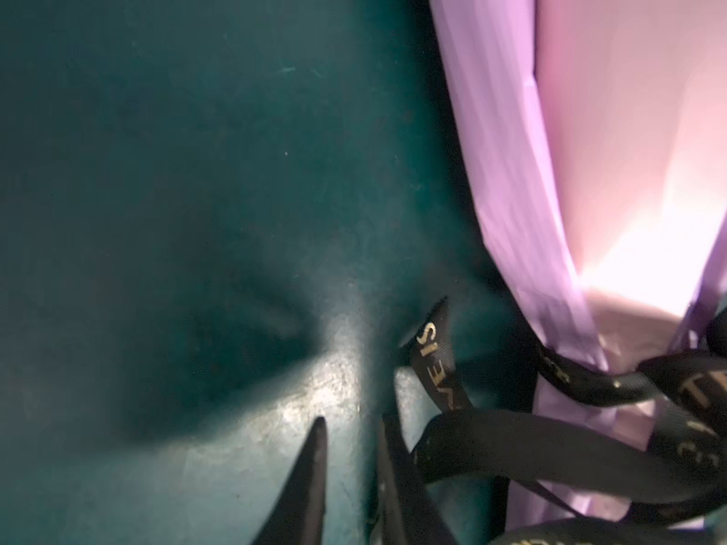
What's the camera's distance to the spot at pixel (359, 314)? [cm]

12.3 centimeters from the camera.

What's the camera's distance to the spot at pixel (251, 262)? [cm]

10.5 centimeters from the camera.

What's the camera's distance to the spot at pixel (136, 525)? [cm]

10.3 centimeters from the camera.

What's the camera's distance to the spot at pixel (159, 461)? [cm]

10.3 centimeters from the camera.

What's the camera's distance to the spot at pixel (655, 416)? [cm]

12.0 centimeters from the camera.

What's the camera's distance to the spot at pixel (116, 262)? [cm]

9.1 centimeters from the camera.

